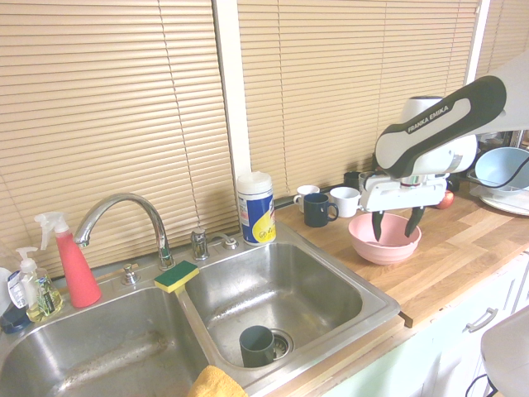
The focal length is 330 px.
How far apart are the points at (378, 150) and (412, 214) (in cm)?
27.9
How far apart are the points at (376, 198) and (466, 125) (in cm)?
30.9
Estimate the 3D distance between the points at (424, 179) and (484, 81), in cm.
31.0
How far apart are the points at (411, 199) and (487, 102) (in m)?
0.365
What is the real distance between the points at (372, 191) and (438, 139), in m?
0.248
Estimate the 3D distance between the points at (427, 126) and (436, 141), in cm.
2.8
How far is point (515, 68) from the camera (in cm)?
41.1
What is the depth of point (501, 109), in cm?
41.9
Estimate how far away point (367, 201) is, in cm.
74.5
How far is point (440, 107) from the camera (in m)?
0.490
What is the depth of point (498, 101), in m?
0.416
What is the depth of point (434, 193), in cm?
76.7
